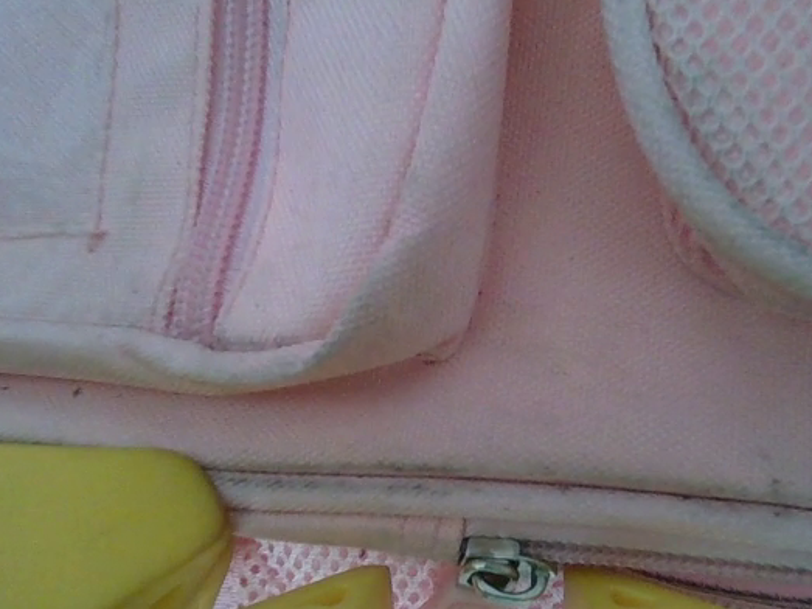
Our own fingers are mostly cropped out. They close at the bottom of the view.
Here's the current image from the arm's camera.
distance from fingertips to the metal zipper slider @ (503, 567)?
about 1.5 centimetres
